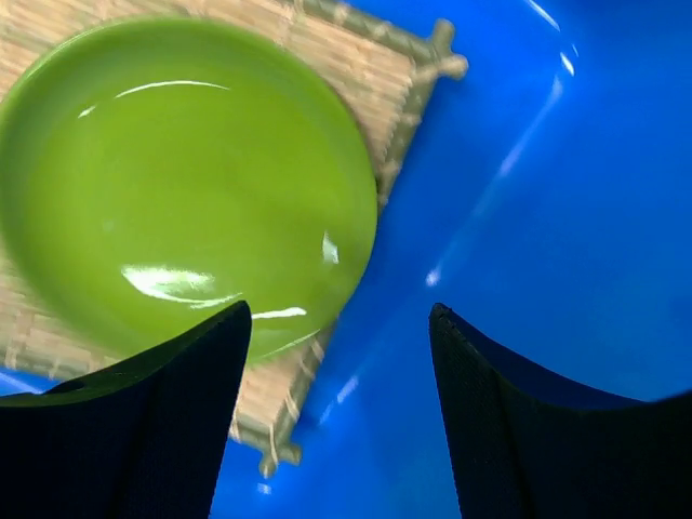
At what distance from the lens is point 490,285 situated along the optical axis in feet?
0.64

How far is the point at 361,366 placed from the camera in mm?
231

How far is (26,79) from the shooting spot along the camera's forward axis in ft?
0.52

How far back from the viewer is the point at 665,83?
0.15 meters

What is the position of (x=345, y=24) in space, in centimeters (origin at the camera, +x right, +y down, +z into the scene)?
(-0.4, -10.0, 18.2)

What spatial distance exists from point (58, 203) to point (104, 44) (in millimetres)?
70

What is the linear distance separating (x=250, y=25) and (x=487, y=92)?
112 mm

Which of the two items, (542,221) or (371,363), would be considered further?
(371,363)

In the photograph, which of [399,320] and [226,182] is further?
[399,320]

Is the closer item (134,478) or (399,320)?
(134,478)

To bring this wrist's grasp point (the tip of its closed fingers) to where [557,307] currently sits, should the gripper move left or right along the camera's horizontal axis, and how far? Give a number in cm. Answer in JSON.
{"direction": "right", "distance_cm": 8.2}

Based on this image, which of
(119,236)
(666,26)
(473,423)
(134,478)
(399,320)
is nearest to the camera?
(134,478)

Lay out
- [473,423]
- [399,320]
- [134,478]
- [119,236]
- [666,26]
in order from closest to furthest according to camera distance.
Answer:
[134,478]
[473,423]
[666,26]
[119,236]
[399,320]

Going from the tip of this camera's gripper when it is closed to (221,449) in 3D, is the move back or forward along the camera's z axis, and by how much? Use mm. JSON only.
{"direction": "back", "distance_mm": 31}

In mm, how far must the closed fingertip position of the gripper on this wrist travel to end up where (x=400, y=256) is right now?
79

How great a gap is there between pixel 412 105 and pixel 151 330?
159 millimetres

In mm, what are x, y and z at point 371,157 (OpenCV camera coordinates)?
(7, -45, 194)

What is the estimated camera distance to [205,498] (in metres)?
0.11

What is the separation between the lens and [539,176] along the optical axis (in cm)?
19.8

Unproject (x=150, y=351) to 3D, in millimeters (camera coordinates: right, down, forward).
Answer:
(-48, 22, 99)

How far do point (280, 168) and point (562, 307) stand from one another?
0.13 m

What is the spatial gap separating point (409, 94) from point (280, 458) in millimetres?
201

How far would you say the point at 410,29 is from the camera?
0.19 meters

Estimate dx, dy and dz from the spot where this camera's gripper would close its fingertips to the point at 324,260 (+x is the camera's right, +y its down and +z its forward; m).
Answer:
(-0.008, -0.017, 0.049)

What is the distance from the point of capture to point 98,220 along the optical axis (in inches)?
7.40

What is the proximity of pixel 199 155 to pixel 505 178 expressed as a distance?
0.474 feet

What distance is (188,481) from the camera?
95 millimetres
